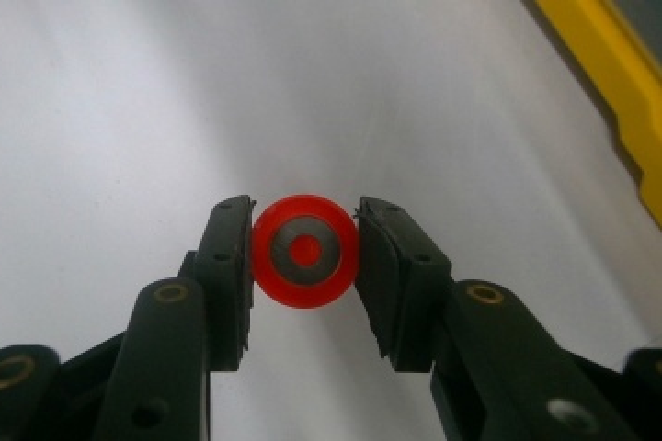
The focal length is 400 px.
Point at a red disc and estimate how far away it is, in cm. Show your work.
Location: (302, 206)
Endpoints: (305, 195), (305, 307)
Apparent size = 307 - 195 = 112 px
Real size: about 2.5 cm
Depth = focal length * real size / apparent size = 400 * 2.5 / 112 = 8.9 cm
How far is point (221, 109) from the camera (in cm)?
17.6
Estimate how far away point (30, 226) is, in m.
0.171
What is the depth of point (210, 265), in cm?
7.3
